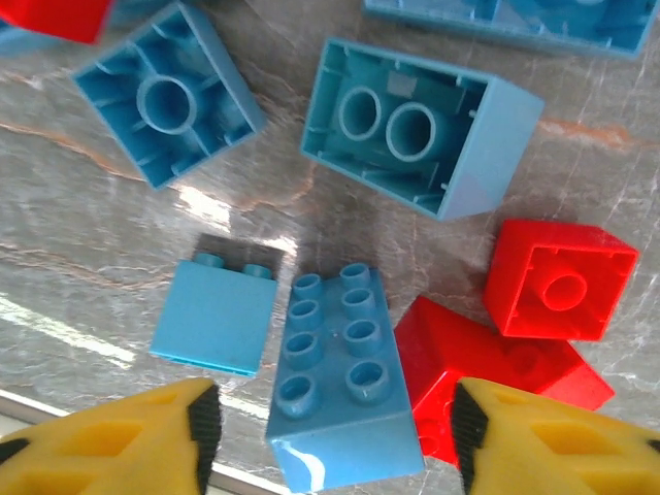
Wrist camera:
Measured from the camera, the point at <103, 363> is six inches away.
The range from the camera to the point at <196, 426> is three inches.
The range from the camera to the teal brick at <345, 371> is four inches.
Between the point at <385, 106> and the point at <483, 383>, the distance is three inches.
